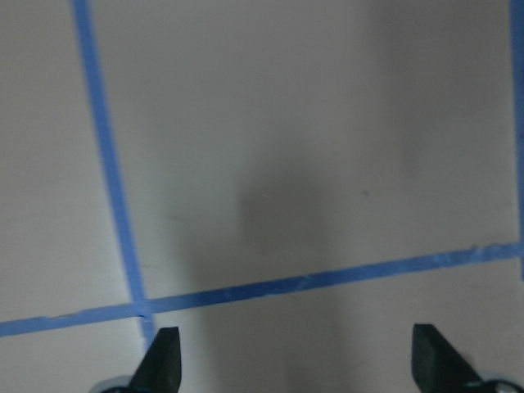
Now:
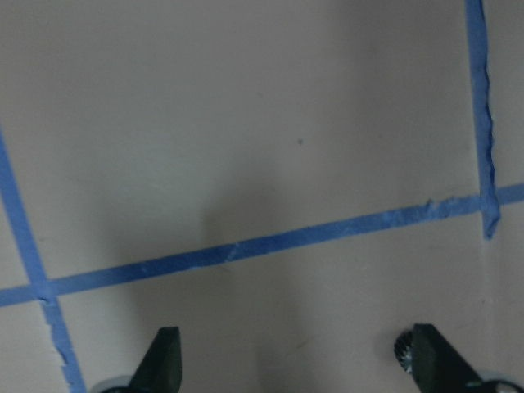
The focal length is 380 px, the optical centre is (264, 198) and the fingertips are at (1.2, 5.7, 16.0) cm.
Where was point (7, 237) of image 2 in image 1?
[118, 263]
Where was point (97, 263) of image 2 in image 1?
[187, 287]
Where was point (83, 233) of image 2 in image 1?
[178, 263]
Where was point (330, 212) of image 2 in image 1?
[388, 253]
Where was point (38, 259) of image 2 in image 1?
[140, 283]
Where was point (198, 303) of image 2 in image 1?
[270, 325]
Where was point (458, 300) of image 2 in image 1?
[496, 333]
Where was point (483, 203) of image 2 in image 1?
[521, 250]
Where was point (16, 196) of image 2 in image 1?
[127, 230]
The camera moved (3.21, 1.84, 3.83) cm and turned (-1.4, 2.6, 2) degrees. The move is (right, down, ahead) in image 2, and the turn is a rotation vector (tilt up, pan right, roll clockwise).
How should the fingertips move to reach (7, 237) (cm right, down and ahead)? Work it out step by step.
Match in image 1: (118, 263)
Lens distortion: small
With the camera's turn undone = (118, 263) rotated by (1.4, -2.6, -2) degrees = (101, 260)
Disparity in x = 101 - 7 = 94 px
Pixels from centre = 101 - 264 = -163 px
Depth = (focal length * move right - pixels from centre * move ahead) / disparity = (380 * 3.21 - (-163) * 3.83) / 94 = (1219.8 - (-624.29)) / 94 = 1844.09 / 94 = 19.6 cm
Right of the camera = (x - centre x) * depth / focal length = (7 - 264) * 19.6 / 380 = -13.3 cm
Down from the camera = (y - centre y) * depth / focal length = (237 - 198) * 19.6 / 380 = 2.0 cm
From the fingertips = (right, down, depth) - fingertips = (-13.3, 2.0, 19.6) - (1.2, 5.7, 16.0) = (-14.5, -3.7, 3.6) cm
Would the fingertips close on that exact spot? no
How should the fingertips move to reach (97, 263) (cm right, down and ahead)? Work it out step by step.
Match in image 1: (187, 287)
Lens distortion: small
With the camera's turn undone = (187, 287) rotated by (1.4, -2.6, -2) degrees = (172, 281)
Disparity in x = 172 - 97 = 75 px
Pixels from centre = 172 - 264 = -92 px
Depth = (focal length * move right - pixels from centre * move ahead) / disparity = (380 * 3.21 - (-92) * 3.83) / 75 = (1219.8 - (-352.36)) / 75 = 1572.16 / 75 = 21.0 cm
Right of the camera = (x - centre x) * depth / focal length = (97 - 264) * 21.0 / 380 = -9.2 cm
Down from the camera = (y - centre y) * depth / focal length = (263 - 198) * 21.0 / 380 = 3.6 cm
From the fingertips = (right, down, depth) - fingertips = (-9.2, 3.6, 21.0) - (1.2, 5.7, 16.0) = (-10.4, -2.1, 5.0) cm
Would the fingertips close on that exact spot? no
